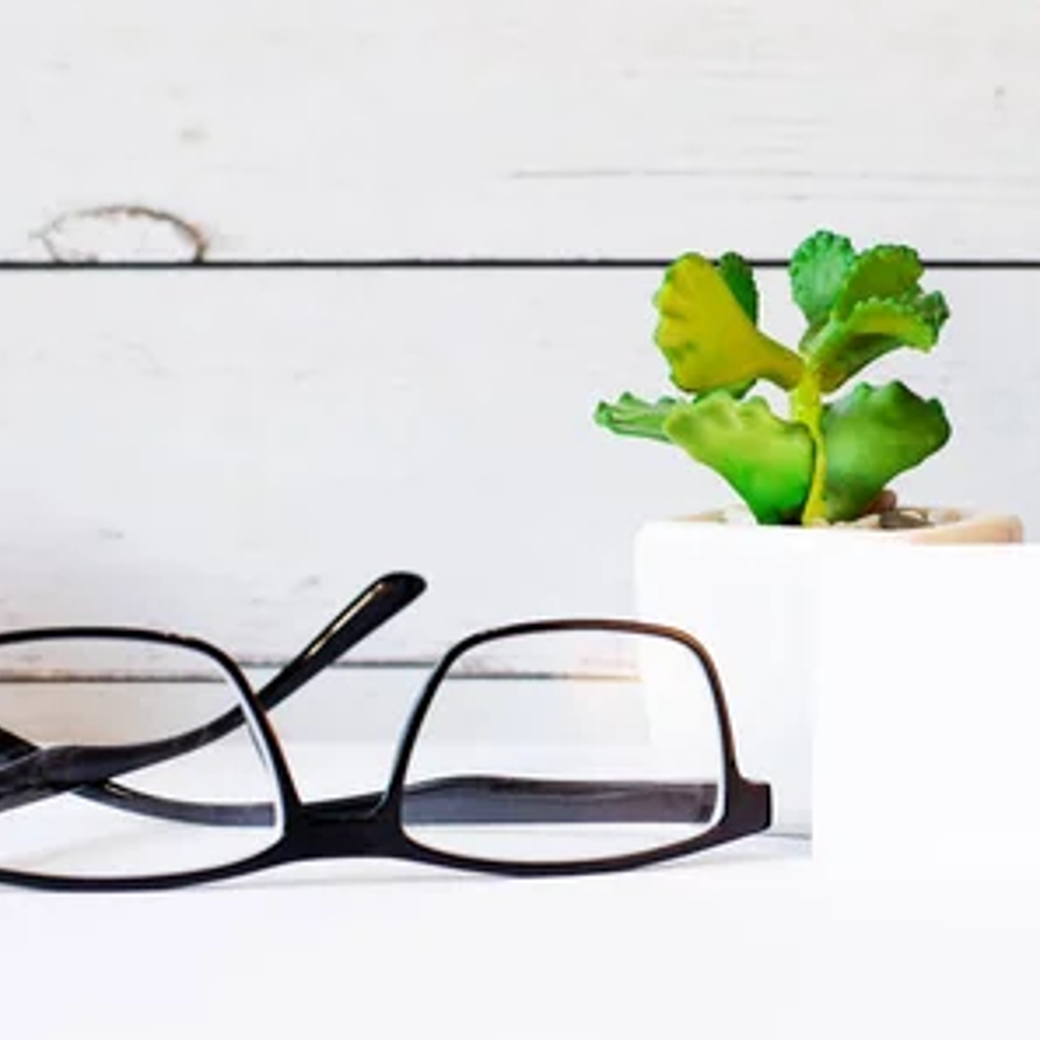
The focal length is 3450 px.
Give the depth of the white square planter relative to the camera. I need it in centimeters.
Approx. 57.4 centimetres.
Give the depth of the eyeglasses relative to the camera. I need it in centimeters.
Approx. 61.4 centimetres.
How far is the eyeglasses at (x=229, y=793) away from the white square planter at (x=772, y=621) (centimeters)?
Approx. 11.0 centimetres.
